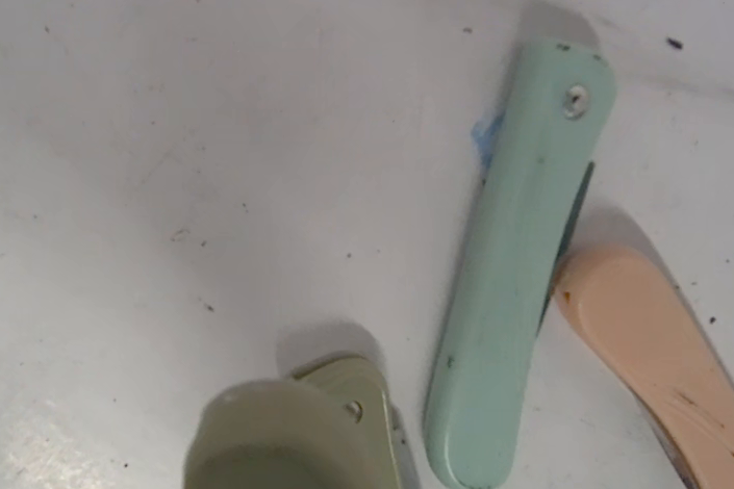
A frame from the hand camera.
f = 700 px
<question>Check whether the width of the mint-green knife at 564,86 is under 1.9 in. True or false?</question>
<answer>True.</answer>
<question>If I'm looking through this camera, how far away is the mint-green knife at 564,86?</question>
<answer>Its depth is about 5.7 in.</answer>
